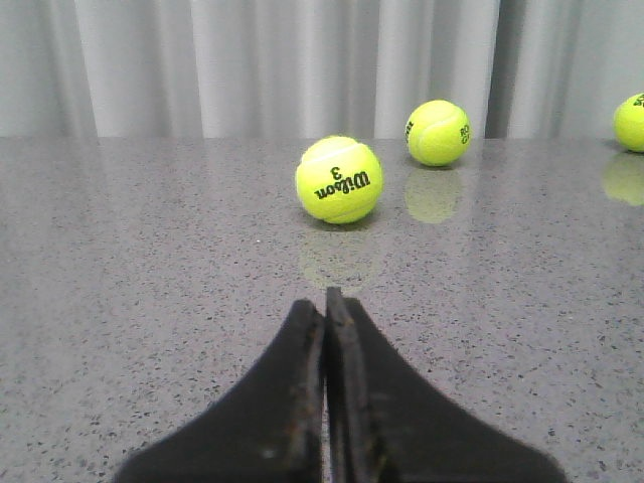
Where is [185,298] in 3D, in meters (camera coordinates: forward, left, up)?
(0.290, 0.080, -0.045)

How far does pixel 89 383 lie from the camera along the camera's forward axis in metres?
0.226

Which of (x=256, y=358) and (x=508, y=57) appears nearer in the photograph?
(x=256, y=358)

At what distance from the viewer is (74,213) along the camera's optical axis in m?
0.413

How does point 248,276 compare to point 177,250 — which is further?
point 177,250

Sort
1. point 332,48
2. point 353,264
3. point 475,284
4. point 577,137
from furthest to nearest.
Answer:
1. point 577,137
2. point 332,48
3. point 353,264
4. point 475,284

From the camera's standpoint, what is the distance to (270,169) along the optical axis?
20.65 inches

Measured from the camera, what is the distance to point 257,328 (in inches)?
10.34

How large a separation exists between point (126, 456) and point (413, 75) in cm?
53.9

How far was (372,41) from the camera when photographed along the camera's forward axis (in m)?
0.602

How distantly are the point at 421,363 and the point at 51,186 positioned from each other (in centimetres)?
40.2

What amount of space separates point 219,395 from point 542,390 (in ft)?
0.464

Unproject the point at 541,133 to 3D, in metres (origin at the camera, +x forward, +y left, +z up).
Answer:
(0.648, -0.284, 0.114)

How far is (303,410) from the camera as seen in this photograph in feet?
0.222

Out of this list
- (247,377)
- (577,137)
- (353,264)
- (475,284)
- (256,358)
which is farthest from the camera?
(577,137)

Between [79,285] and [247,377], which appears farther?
[79,285]

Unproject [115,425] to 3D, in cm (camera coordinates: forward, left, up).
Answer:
(20.3, 8.4, -8.3)

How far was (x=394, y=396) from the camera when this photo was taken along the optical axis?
7.1cm

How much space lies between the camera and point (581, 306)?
0.282 metres

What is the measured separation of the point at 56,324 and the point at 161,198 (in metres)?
0.190

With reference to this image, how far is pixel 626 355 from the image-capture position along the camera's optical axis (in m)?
0.242

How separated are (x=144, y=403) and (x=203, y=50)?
48.1cm

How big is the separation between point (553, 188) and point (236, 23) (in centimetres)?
40.2
